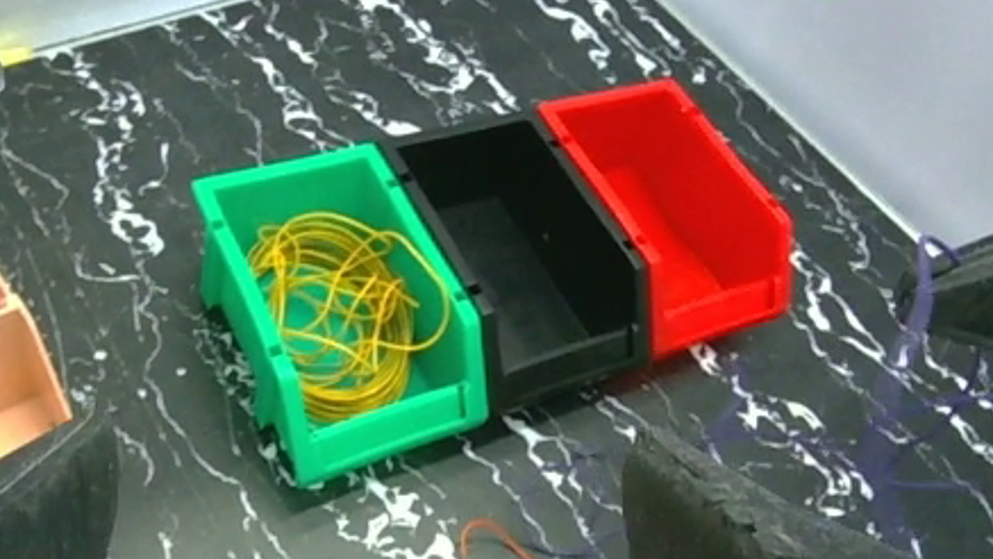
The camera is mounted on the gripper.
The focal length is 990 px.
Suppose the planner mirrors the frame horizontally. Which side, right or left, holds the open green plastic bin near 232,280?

right

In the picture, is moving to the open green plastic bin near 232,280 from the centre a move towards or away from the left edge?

towards

